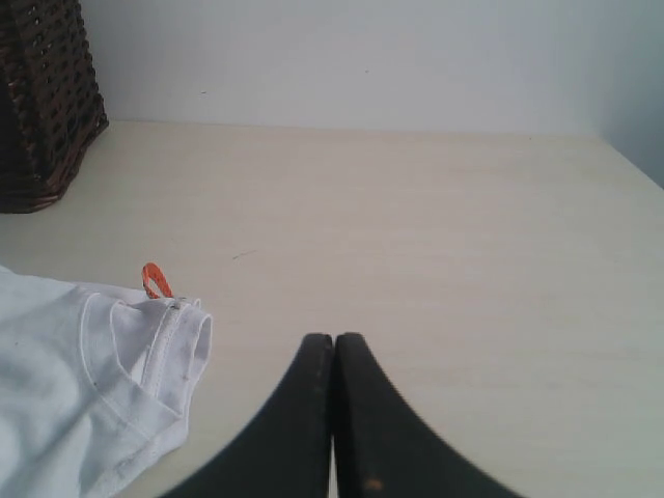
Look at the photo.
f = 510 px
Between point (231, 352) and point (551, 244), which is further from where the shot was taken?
Point (551, 244).
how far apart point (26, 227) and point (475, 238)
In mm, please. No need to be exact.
411mm.
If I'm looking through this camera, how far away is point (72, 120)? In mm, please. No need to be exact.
544mm.
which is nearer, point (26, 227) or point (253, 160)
Point (26, 227).
